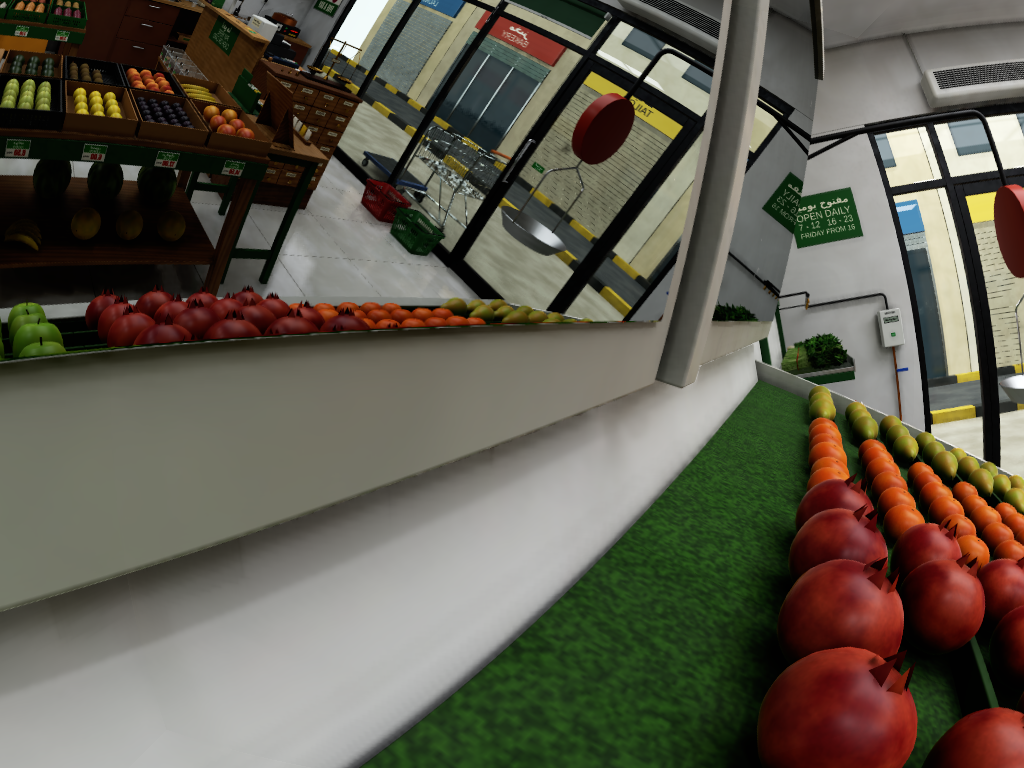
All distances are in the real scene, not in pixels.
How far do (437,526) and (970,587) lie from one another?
40.1 centimetres

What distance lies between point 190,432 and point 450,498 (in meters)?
0.167

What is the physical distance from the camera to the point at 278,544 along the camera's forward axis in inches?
6.46

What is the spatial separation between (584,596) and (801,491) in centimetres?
43.7

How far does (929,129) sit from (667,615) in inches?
141.58

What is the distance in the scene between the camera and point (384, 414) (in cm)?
13.7

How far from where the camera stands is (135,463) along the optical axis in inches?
3.09

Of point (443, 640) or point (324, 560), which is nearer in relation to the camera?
point (324, 560)

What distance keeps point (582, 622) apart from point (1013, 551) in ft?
2.186

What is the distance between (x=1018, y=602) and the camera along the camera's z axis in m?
0.282

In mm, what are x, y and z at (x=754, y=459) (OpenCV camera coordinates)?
(347, 108, 670)

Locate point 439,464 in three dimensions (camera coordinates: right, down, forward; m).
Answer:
(-0.024, 0.027, 0.167)

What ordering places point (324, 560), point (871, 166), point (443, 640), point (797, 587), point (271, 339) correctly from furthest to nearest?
point (871, 166), point (797, 587), point (443, 640), point (324, 560), point (271, 339)

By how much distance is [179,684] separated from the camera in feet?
0.393

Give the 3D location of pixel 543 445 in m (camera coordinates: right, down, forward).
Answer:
(0.020, 0.039, 0.324)

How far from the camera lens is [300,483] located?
11.7cm

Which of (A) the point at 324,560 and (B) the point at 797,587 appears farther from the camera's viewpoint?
(B) the point at 797,587

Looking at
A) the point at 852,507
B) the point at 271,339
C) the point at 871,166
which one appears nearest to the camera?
the point at 271,339

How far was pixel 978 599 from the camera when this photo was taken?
253 millimetres

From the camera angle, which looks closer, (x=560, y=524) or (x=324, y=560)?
(x=324, y=560)

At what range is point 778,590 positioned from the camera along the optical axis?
36.0 centimetres

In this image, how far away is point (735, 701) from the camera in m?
0.237

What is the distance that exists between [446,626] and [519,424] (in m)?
0.109
